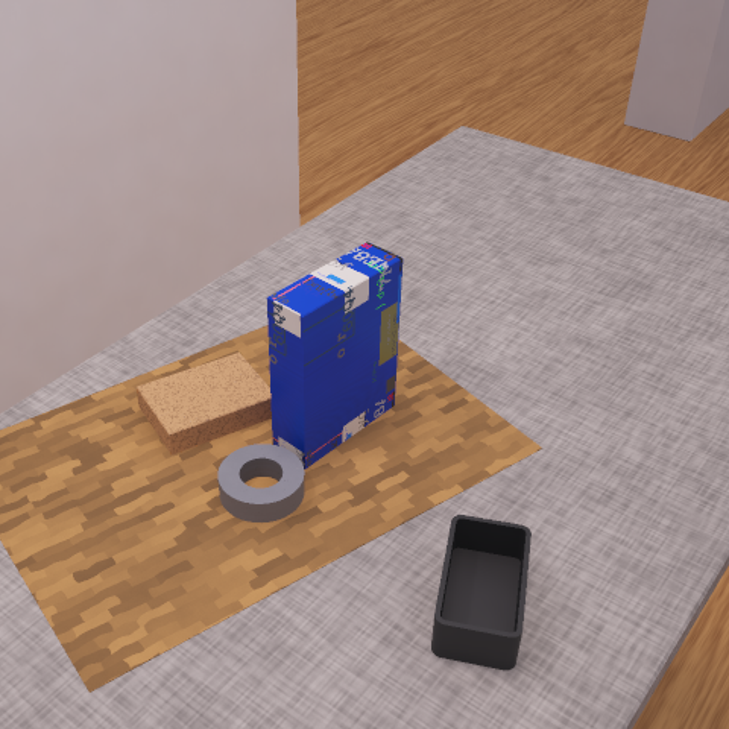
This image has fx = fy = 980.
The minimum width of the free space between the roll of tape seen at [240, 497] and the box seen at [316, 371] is 0.7 centimetres.
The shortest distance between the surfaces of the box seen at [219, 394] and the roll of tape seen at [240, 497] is 3.8 centimetres.
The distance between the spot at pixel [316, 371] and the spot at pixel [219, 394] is 11.6 centimetres.
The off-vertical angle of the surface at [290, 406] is 0 degrees.
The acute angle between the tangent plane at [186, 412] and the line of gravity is 90 degrees.
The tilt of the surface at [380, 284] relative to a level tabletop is 90 degrees.
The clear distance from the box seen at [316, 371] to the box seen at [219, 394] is 2.5 centimetres.
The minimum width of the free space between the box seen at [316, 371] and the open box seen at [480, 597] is 12.8 centimetres.
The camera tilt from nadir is 53 degrees.
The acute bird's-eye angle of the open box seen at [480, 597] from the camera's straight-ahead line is 10 degrees.
